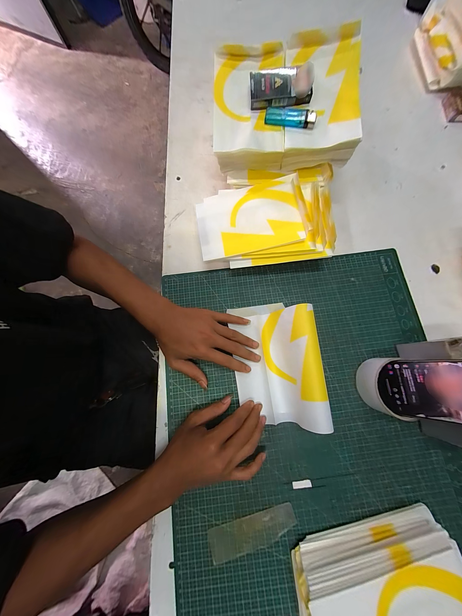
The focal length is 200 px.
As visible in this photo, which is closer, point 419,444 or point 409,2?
point 419,444

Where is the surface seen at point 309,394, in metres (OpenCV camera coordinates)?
(0.108, 0.120, 0.275)

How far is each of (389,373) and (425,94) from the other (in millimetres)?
698

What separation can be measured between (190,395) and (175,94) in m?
0.72

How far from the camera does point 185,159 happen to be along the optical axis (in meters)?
0.44

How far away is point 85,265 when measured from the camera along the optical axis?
0.33 meters

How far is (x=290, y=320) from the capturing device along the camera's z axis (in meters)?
0.31

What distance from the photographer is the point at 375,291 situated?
368 millimetres

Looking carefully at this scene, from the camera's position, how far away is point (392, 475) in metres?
0.30

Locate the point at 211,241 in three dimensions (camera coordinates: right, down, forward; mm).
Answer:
(-34, -116, 348)

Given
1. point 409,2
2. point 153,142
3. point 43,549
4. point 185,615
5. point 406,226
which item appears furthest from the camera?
point 153,142

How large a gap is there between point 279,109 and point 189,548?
26.86 inches

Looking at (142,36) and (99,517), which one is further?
(142,36)

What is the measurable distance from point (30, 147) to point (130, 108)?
30.30 inches

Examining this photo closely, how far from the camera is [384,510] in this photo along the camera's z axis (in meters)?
0.29

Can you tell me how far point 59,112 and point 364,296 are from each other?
2373mm

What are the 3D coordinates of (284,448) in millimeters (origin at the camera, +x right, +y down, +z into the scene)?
(83, 217, 307)

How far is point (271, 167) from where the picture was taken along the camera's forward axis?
373 mm

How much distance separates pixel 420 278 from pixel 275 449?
40.6 cm

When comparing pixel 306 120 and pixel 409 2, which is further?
pixel 409 2

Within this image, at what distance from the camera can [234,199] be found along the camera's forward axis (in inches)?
14.36

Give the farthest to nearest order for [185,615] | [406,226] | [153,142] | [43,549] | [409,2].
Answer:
[153,142] → [409,2] → [406,226] → [185,615] → [43,549]

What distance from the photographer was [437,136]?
1.506 feet
